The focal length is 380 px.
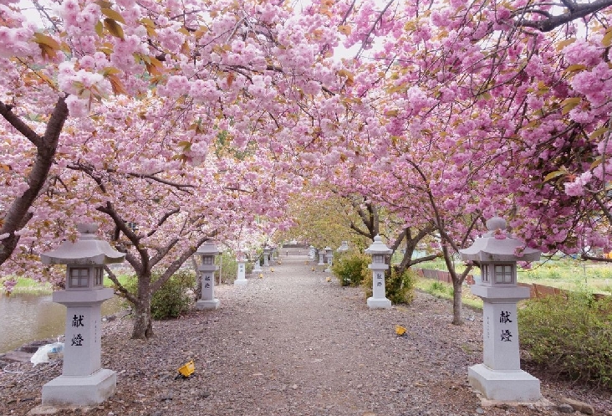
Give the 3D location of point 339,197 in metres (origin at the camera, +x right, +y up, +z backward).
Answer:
(0.97, 0.29, -10.81)

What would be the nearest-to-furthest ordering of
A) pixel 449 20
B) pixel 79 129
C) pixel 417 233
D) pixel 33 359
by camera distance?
pixel 449 20
pixel 79 129
pixel 33 359
pixel 417 233

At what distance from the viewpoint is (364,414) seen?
348cm

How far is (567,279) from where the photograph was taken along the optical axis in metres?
15.0

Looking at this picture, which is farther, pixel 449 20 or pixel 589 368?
pixel 589 368

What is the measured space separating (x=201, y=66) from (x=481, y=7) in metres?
2.06

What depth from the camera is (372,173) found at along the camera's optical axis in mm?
7590

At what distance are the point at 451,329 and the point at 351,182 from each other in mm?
3321

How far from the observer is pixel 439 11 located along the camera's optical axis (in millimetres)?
3017

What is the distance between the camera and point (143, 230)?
6223 millimetres

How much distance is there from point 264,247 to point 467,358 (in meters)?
17.0

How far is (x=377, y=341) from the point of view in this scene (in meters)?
6.13

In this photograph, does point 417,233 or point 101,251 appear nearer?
point 101,251

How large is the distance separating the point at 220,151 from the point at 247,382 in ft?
23.2

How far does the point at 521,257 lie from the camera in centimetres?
374

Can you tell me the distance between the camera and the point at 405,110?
327 centimetres

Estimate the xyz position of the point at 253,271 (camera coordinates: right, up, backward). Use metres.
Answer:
(-2.53, -3.07, -18.19)

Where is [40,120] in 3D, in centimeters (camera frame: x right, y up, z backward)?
(-363, 120, -508)

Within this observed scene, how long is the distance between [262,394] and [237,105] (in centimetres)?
301

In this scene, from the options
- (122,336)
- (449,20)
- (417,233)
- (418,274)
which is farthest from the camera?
(418,274)

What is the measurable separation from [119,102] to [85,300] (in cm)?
289

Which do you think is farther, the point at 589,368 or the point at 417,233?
the point at 417,233

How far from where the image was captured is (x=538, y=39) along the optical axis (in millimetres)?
2738
